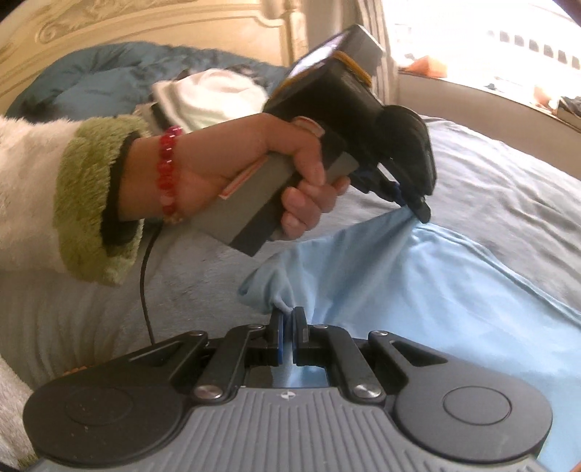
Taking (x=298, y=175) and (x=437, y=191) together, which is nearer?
(x=298, y=175)

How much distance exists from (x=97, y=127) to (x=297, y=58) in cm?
147.6

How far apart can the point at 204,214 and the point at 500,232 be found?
1.248 ft

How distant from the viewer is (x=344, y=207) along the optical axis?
370mm

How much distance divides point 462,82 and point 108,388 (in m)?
1.876

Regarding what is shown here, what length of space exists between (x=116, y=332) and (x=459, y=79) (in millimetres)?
2001

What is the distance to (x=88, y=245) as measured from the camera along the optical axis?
148 mm

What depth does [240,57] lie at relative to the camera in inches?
33.95

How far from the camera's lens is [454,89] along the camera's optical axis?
3.839 feet

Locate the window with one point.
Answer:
[490,32]

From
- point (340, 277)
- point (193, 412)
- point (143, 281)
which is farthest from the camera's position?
point (143, 281)

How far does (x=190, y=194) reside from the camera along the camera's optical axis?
15.5 cm

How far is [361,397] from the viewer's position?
0.057 m

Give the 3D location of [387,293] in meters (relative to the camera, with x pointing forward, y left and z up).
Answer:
(0.240, -0.091, -0.041)

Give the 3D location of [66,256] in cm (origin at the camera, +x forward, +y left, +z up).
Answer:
(14.7, 16.2, -0.5)

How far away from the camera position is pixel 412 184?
18.9cm

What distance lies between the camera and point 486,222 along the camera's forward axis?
32.1cm

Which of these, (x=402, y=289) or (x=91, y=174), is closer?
(x=91, y=174)
